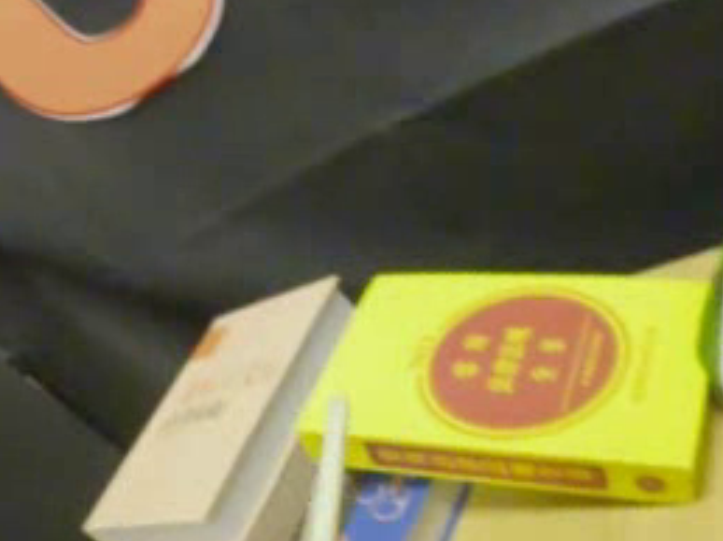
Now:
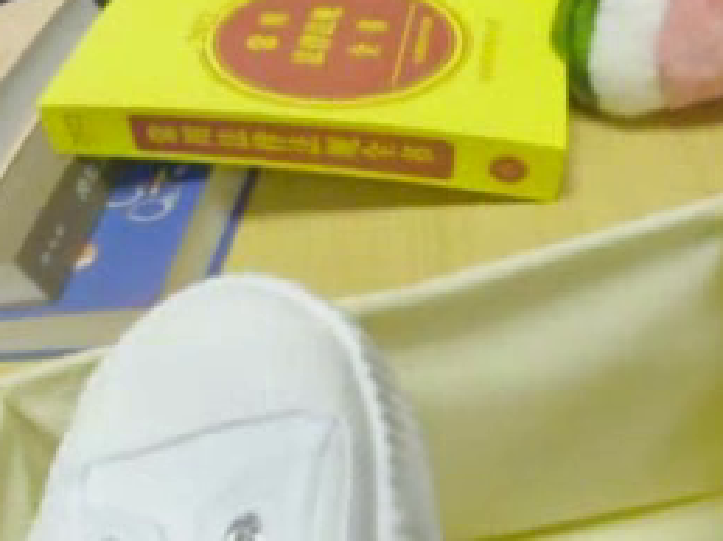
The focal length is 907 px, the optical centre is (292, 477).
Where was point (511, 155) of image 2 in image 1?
[650, 474]
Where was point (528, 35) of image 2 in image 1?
[678, 343]
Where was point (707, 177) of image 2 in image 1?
out of view
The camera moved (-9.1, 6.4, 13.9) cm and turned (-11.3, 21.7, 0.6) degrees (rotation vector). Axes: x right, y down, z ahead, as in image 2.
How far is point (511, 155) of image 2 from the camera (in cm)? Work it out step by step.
Match in image 1: (650, 474)
Lens distortion: too large to triangulate
Estimated depth ~ 38.2 cm
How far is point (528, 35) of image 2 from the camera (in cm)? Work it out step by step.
Match in image 1: (678, 343)
Lens distortion: too large to triangulate
Estimated depth ~ 41.0 cm
